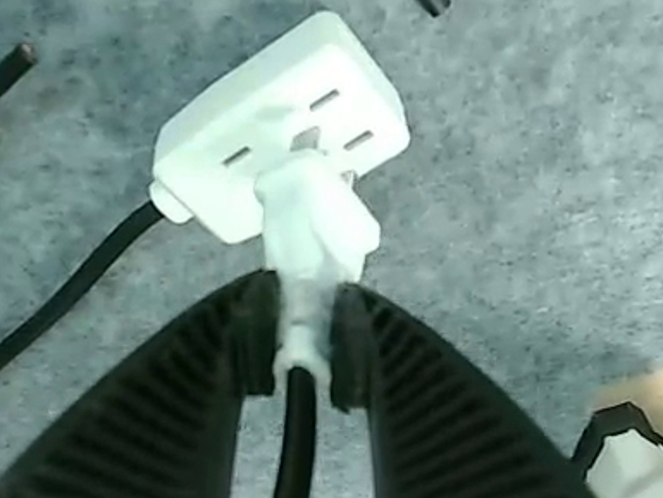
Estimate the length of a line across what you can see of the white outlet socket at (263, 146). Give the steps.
Physical span ≈ 5.7 cm
Opposite edges: (166, 213), (378, 69)
Span in pixels = √((378 - 166)² + (213 - 69)²) = 256 px
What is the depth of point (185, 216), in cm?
17.1
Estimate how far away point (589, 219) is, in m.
0.197
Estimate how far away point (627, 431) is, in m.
0.237
